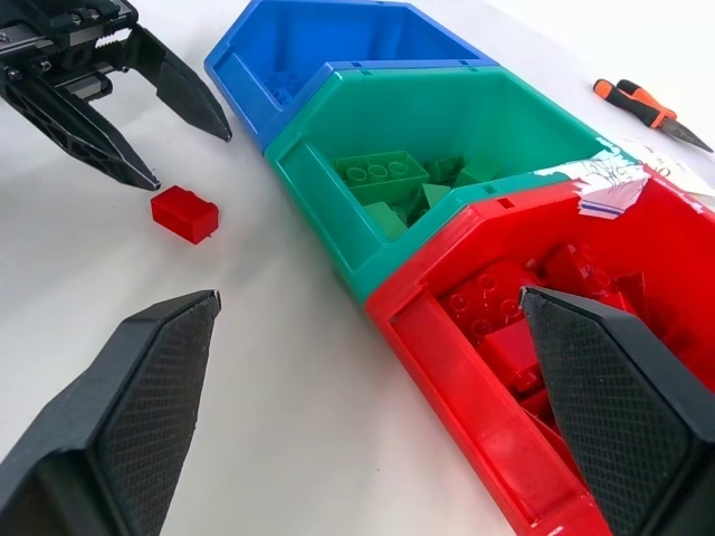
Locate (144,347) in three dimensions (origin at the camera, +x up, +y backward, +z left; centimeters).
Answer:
(-1.3, -6.8, 3.2)

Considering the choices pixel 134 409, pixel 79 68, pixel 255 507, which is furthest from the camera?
pixel 79 68

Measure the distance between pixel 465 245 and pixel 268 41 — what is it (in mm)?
234

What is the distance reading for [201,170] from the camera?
0.298 metres

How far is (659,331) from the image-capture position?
0.792 feet

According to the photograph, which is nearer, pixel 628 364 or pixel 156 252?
pixel 628 364

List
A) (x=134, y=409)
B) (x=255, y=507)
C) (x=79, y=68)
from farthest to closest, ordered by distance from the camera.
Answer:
(x=79, y=68) → (x=255, y=507) → (x=134, y=409)

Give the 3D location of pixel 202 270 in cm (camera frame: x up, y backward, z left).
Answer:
(-0.2, -24.1, 8.1)

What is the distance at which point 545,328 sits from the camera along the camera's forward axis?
3.65 inches

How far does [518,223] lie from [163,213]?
18.5 cm

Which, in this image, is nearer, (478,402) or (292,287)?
(478,402)

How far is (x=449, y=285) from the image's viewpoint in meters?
0.204

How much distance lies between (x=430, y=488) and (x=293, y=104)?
8.26 inches

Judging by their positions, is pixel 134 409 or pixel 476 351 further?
pixel 476 351

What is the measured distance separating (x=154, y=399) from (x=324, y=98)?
0.208 m

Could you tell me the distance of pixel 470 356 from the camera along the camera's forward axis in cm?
17.6

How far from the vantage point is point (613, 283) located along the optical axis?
225mm

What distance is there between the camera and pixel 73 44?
20.8 centimetres

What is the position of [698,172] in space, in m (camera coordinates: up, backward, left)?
(0.100, -0.462, -0.368)

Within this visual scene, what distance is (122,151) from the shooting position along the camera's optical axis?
20.6 cm

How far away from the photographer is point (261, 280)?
24.2 centimetres

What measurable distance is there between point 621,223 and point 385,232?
14.0 cm

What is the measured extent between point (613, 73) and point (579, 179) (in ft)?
1.798
